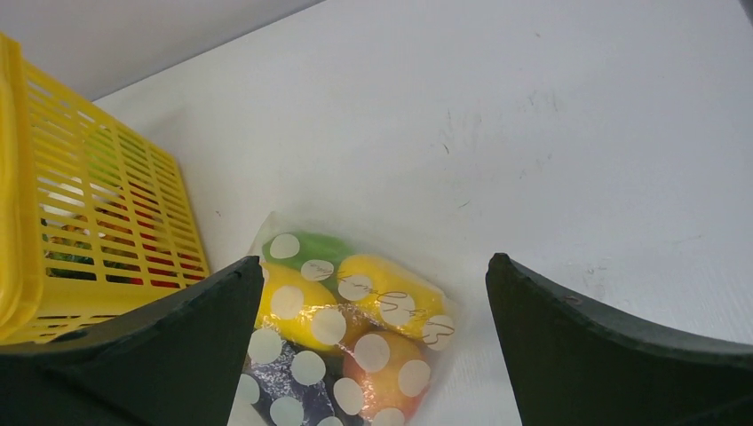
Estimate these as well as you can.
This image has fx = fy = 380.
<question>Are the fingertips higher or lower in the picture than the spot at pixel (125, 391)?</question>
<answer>higher</answer>
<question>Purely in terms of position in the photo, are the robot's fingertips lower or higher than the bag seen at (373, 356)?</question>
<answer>higher</answer>
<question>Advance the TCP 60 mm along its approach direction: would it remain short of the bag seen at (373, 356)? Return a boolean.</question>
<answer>false</answer>
